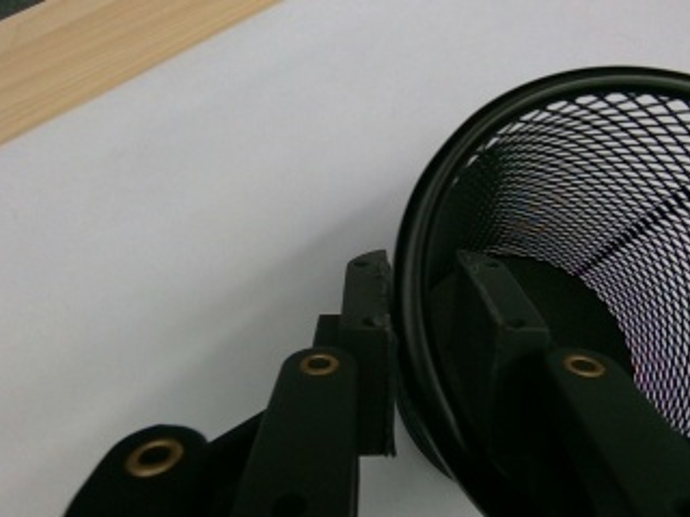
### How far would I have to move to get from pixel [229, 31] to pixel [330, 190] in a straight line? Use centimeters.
approximately 10.1cm

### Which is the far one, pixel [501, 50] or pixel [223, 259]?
pixel [501, 50]

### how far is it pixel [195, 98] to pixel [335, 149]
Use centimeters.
approximately 6.9cm

